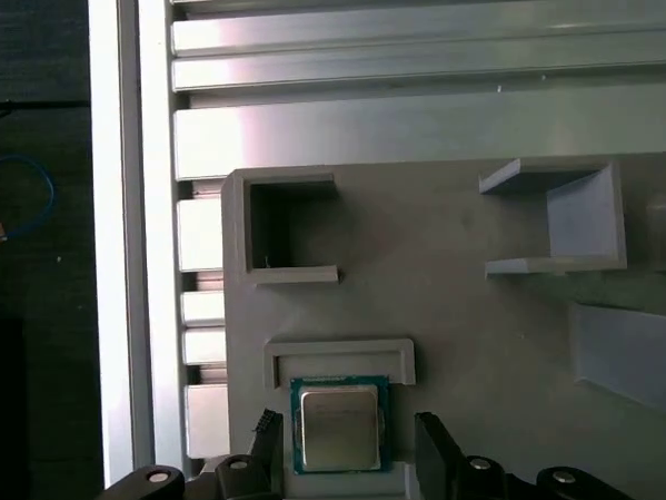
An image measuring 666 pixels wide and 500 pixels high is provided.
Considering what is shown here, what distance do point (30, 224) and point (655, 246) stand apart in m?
1.229

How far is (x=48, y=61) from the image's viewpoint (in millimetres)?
1066

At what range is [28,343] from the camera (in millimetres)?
1029

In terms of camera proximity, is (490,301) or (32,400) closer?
(490,301)

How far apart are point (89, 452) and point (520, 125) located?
118.2 cm

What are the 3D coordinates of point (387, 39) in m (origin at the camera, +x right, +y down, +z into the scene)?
(0.024, -0.092, 0.193)

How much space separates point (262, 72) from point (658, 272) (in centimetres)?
18.6

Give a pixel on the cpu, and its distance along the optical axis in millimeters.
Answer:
(338,427), 164 millimeters

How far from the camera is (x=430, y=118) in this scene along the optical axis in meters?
0.190

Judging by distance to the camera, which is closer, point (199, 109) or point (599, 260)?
point (599, 260)

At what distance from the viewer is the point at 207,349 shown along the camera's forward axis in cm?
18.7

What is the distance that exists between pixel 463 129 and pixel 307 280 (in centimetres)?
10.0

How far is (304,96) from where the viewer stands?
7.63 inches

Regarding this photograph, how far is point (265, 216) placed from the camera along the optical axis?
0.546 ft

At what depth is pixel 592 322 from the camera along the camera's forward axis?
6.62 inches

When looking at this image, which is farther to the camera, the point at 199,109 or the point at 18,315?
the point at 18,315

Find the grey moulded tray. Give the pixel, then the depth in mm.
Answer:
(469, 317), 180 mm

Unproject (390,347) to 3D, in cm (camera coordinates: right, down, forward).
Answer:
(2.2, 3.7, 16.9)

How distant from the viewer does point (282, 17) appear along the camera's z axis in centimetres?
19.3
